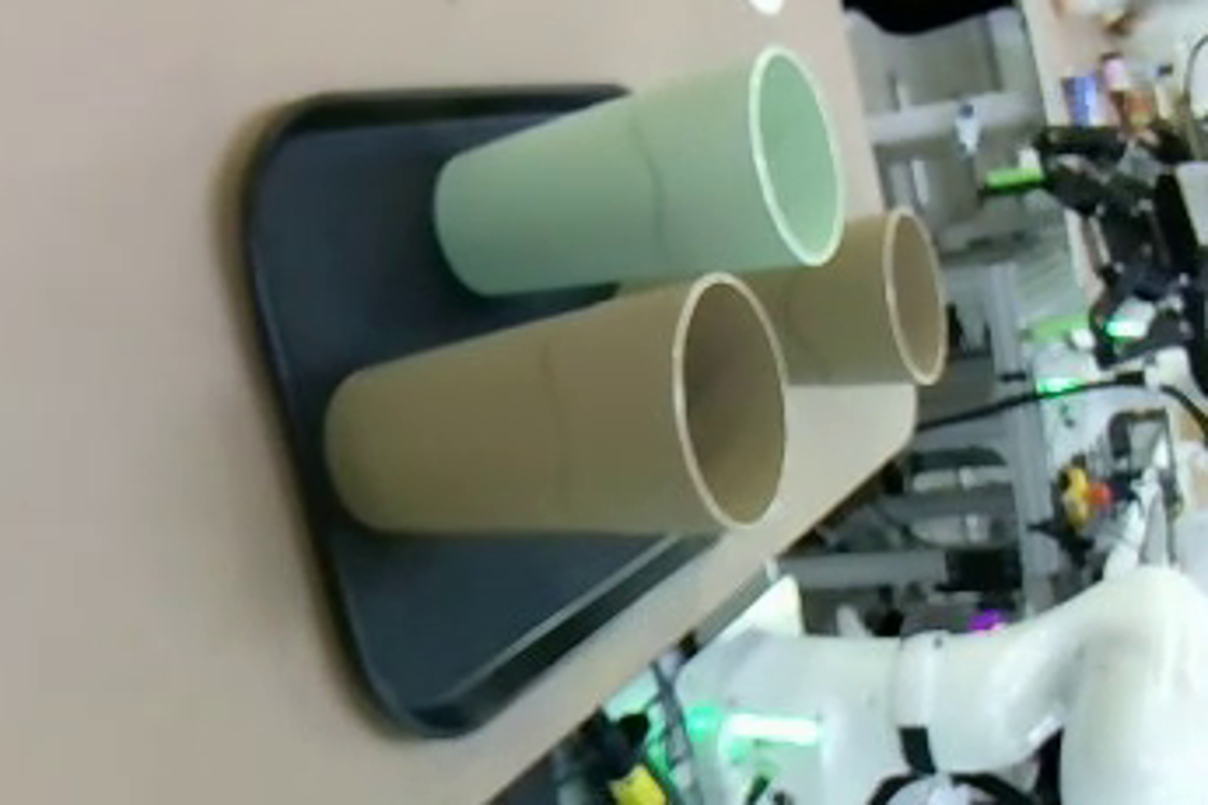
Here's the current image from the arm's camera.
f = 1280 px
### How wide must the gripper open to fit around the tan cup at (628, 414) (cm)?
7.2 cm

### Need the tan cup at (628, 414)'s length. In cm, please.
16.6 cm

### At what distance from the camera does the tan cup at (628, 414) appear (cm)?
39.2 cm

